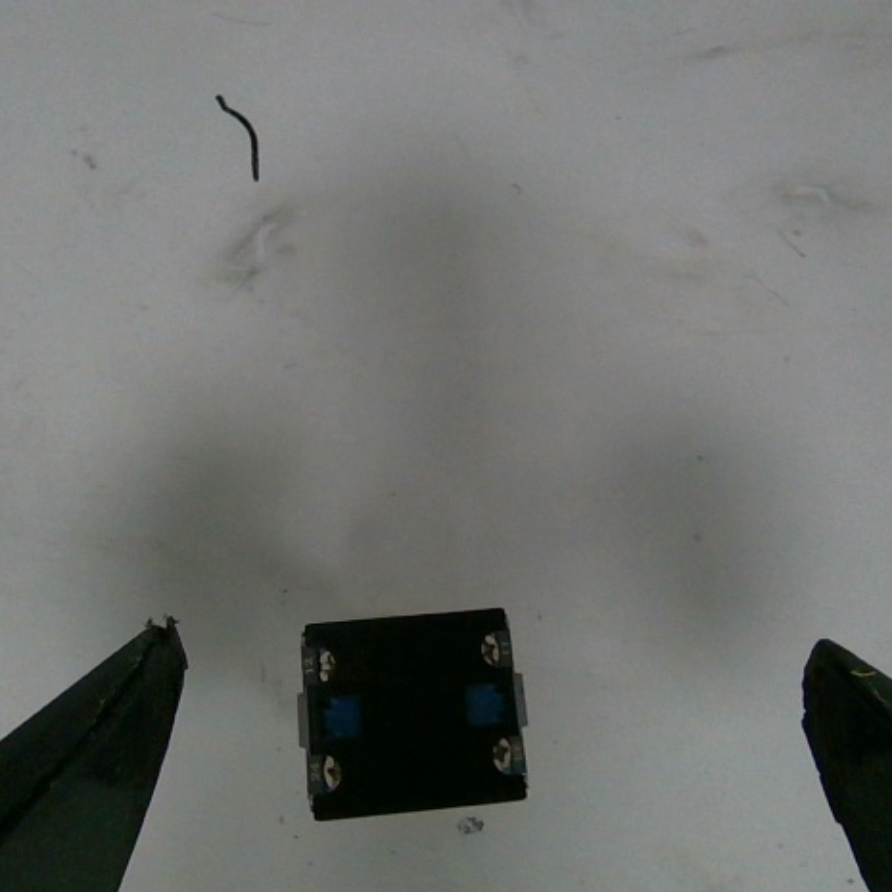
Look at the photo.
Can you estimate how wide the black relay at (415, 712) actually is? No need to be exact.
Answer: approximately 34 mm
